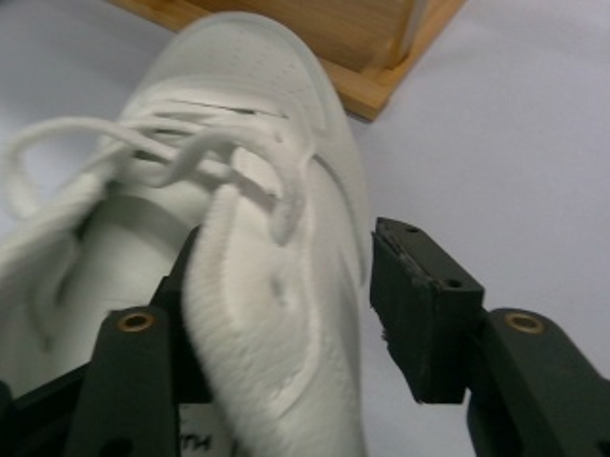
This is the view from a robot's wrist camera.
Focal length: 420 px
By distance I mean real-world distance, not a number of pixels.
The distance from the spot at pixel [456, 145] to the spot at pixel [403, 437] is 0.147m.
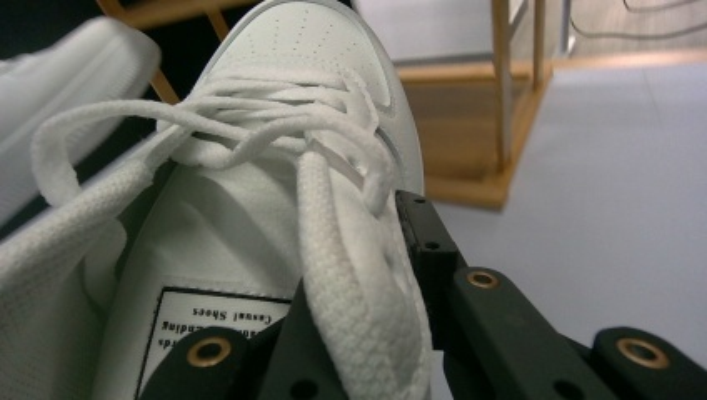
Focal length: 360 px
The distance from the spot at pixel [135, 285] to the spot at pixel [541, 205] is 0.268m.
